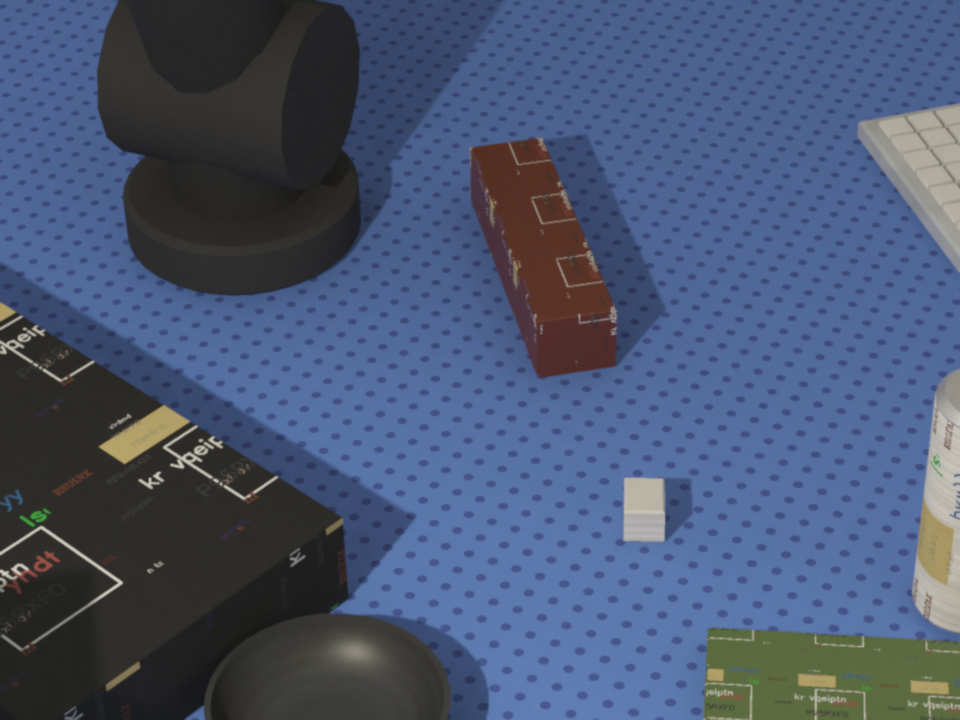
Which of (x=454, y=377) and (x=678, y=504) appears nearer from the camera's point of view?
(x=678, y=504)

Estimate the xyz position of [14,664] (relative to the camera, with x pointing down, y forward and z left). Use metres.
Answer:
(0.139, 1.153, 0.212)

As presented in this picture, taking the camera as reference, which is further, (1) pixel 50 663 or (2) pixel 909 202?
(2) pixel 909 202

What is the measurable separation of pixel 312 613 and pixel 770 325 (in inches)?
13.44

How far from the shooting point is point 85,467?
4.136ft

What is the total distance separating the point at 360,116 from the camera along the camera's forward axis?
1610 millimetres

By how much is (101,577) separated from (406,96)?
525 millimetres

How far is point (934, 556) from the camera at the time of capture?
1.211 m

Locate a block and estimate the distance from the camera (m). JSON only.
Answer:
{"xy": [644, 509], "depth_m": 1.279}

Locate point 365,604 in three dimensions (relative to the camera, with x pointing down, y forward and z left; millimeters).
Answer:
(122, 1260, 57)

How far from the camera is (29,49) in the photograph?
1.682 metres

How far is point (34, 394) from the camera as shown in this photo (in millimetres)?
1307

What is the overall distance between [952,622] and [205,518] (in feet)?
1.199

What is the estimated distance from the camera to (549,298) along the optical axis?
4.555 ft

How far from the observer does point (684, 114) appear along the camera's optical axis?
160.4cm

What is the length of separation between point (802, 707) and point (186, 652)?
288mm

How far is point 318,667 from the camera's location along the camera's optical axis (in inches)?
47.81

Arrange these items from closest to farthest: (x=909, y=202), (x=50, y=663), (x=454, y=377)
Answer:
1. (x=50, y=663)
2. (x=454, y=377)
3. (x=909, y=202)
